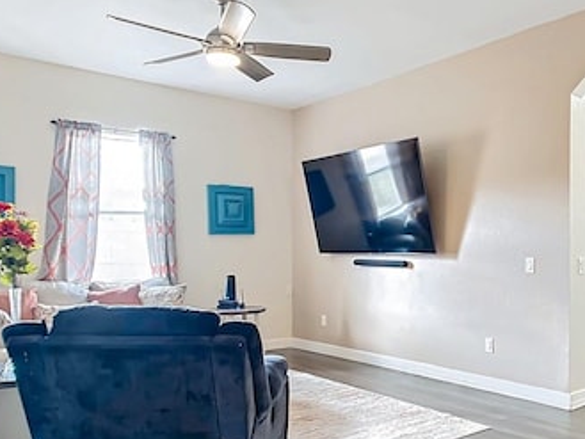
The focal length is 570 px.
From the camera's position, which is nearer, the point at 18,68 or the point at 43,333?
the point at 43,333

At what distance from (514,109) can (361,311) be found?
275 cm

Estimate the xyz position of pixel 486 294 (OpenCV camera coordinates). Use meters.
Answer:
(1.68, 0.65, 4.75)

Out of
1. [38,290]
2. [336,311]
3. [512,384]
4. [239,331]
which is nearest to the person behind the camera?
[239,331]

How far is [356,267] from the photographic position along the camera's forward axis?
6301 mm

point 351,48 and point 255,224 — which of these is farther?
point 255,224

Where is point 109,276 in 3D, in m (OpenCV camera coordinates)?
(-1.79, 0.59, 6.23)

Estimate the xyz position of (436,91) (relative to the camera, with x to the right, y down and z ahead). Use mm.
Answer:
(1372, -1208, 5332)

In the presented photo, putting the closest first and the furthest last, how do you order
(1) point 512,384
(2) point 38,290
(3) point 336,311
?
(1) point 512,384
(2) point 38,290
(3) point 336,311

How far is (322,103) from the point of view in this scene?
6.91 meters

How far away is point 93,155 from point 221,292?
1.96 metres

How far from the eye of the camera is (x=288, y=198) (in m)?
7.39

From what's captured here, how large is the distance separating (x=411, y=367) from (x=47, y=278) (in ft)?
11.5

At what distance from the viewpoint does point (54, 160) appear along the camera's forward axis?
19.5 feet

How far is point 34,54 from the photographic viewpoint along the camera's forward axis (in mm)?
5710

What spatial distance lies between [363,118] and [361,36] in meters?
1.52

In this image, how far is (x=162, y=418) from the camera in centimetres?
256

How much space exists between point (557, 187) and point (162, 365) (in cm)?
319

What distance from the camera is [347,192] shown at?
19.4ft

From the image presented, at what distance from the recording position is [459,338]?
4.98 metres

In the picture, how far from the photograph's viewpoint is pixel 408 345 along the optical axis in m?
5.57

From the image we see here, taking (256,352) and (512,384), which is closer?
(256,352)

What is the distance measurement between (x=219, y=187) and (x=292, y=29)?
8.47 ft
